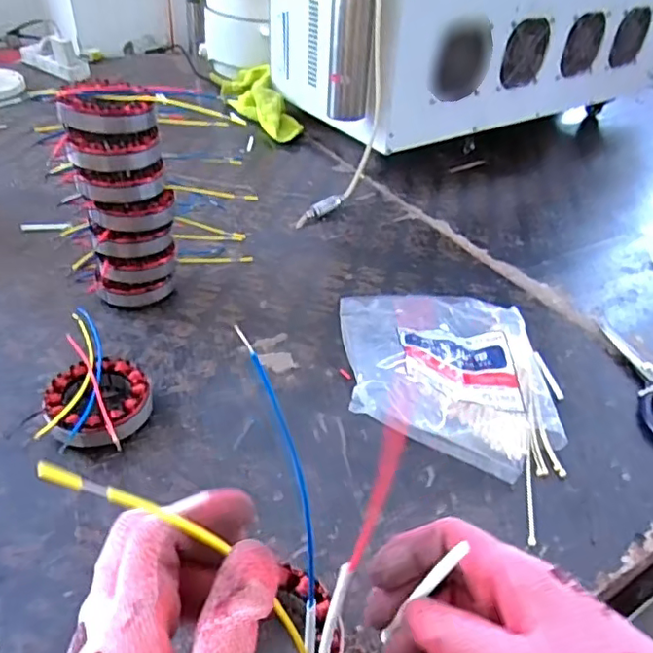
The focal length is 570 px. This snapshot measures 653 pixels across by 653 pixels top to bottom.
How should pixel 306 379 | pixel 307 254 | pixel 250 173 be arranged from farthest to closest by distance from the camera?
pixel 250 173 → pixel 307 254 → pixel 306 379

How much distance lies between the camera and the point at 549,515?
1.516ft

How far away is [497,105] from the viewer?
98.9 cm

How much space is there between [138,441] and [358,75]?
2.039ft

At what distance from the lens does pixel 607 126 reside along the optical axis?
1.246 meters

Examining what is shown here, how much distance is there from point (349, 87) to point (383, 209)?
19.3 cm

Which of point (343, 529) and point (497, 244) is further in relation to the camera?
point (497, 244)

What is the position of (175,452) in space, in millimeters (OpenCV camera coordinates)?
(-128, 106, 486)

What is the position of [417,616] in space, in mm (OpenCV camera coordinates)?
(40, 129, 259)

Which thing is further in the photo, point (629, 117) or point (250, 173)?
point (629, 117)

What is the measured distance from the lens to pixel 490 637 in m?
0.239

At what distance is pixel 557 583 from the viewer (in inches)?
9.72

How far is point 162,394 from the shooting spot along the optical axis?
1.753ft

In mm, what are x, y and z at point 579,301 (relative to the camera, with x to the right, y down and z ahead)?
(309, -31, 696)

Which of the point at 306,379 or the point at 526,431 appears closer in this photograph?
the point at 526,431

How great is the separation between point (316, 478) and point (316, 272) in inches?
12.17

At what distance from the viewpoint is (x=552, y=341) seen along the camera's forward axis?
0.627 meters

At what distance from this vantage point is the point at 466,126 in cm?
99.0

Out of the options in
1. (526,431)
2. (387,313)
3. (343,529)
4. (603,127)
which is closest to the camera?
(343,529)

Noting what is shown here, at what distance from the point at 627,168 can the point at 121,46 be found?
123.2 cm

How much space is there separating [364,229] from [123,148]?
14.64 inches

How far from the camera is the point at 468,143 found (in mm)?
1051

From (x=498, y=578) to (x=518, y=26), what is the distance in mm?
938
